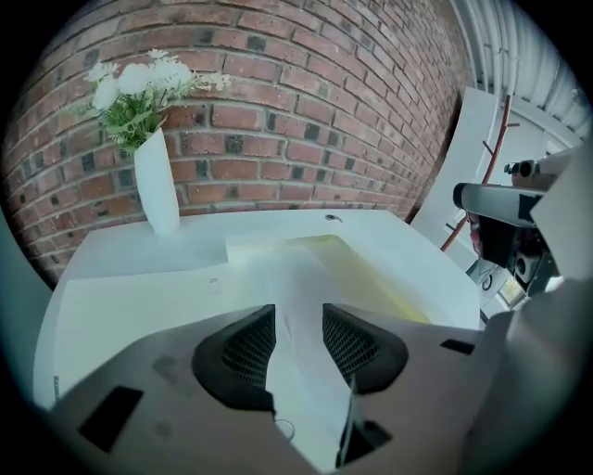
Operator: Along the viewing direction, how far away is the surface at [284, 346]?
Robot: I'd say 14.0 centimeters.
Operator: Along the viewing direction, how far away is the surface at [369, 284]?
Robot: I'd say 24.9 centimeters.
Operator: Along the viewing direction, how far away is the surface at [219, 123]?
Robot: I'd say 21.8 centimeters.
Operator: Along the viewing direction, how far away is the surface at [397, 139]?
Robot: I'd say 46.0 centimeters.
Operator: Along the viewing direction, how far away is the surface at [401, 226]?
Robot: I'd say 56.5 centimeters.
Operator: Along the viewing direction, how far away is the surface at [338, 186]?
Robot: I'd say 48.3 centimeters.
